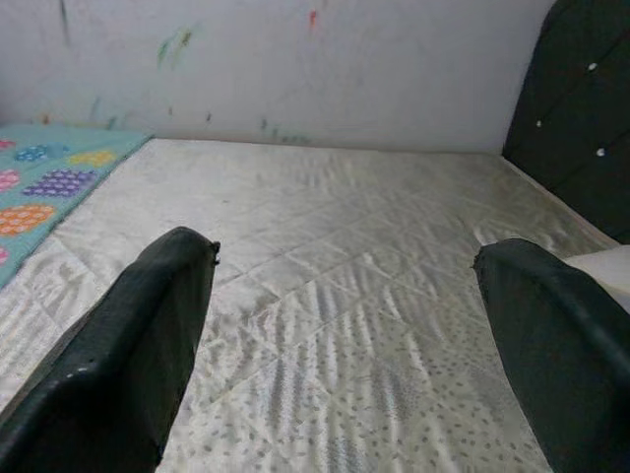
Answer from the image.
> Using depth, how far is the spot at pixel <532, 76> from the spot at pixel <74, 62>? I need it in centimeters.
136.4
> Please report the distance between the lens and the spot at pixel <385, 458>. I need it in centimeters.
44.3
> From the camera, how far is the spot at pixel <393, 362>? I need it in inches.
22.2
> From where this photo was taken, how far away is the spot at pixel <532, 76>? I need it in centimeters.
120.5
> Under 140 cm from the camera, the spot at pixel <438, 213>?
Yes
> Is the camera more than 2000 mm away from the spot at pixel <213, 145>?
No
